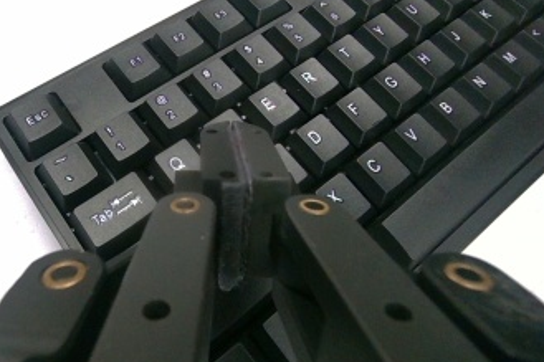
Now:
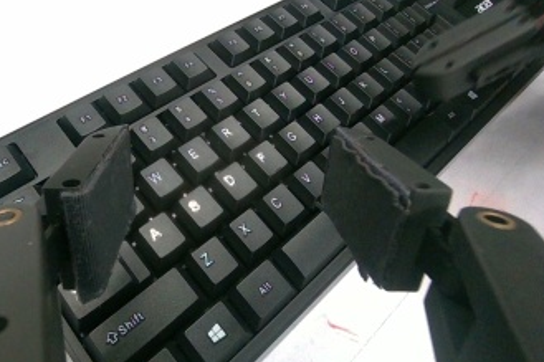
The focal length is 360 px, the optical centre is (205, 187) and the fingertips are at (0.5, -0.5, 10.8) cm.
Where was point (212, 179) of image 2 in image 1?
[291, 136]
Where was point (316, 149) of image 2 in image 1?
[422, 99]
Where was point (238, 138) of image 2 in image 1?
[323, 84]
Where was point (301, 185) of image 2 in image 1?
[405, 144]
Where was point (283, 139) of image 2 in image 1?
[380, 86]
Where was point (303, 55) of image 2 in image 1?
out of view
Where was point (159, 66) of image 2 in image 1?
out of view
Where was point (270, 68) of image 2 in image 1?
out of view
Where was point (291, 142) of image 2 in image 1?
[391, 90]
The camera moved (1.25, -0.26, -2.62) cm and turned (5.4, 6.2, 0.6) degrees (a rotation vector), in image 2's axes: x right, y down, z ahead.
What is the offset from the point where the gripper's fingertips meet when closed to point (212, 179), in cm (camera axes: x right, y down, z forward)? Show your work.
Match in image 1: (291, 136)
Lens distortion: small
With the camera's turn undone = (291, 136) rotated by (-5.4, -6.2, -0.6) degrees = (250, 170)
Shift in x = 250 - 212 = 38 px
Pixels from centre = 250 - 205 = 45 px
Depth = (focal length * move right - pixels from centre * move ahead) / shift = (360 * 1.25 - 45 * (-2.62)) / 38 = (450 - (-117.9)) / 38 = 567.9 / 38 = 14.9 cm
Right of the camera = (x - centre x) * depth / focal length = (212 - 205) * 14.9 / 360 = 0.3 cm
Down from the camera = (y - centre y) * depth / focal length = (179 - 187) * 14.9 / 360 = -0.3 cm
Offset = (right, down, depth) - fingertips = (0.3, -0.3, 14.9) - (0.5, -0.5, 10.8) = (-0.2, 0.2, 4.1) cm
Between the fingers? no
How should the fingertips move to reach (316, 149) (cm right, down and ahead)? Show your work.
Match in image 1: (422, 99)
Lens distortion: small
With the camera's turn undone = (422, 99) rotated by (-5.4, -6.2, -0.6) degrees = (368, 136)
Shift in x = 368 - 316 = 52 px
Pixels from centre = 368 - 205 = 163 px
Depth = (focal length * move right - pixels from centre * move ahead) / shift = (360 * 1.25 - 163 * (-2.62)) / 52 = (450 - (-427.06)) / 52 = 877.06 / 52 = 16.9 cm
Right of the camera = (x - centre x) * depth / focal length = (316 - 205) * 16.9 / 360 = 5.2 cm
Down from the camera = (y - centre y) * depth / focal length = (149 - 187) * 16.9 / 360 = -1.8 cm
Offset = (right, down, depth) - fingertips = (5.2, -1.8, 16.9) - (0.5, -0.5, 10.8) = (4.7, -1.3, 6.1) cm
Between the fingers? no
